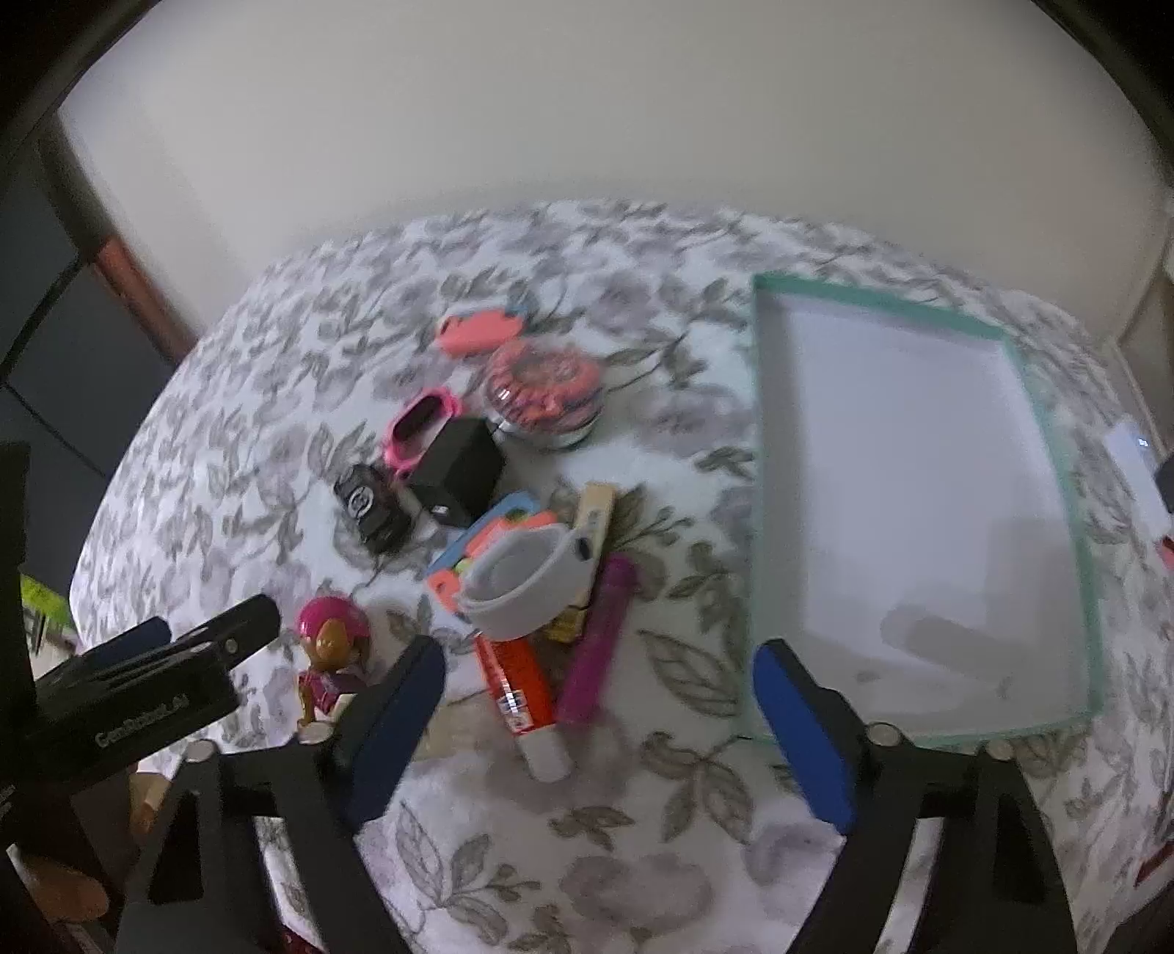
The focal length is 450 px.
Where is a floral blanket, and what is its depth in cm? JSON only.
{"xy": [679, 836], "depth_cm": 16.2}
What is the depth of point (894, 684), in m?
0.173
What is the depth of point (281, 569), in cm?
25.7
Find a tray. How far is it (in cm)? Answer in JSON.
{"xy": [923, 568], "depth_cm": 19.4}
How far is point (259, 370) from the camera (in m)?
0.387
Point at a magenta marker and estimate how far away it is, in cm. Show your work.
Location: (617, 577)
Edges: (571, 723), (625, 557)
Apparent span = √((625 − 571)² + (723 − 557)²) = 175 px
Real span ≈ 8.0 cm
Depth = focal length × real span ÷ apparent span = 450 × 8.0 ÷ 175 = 20.6 cm
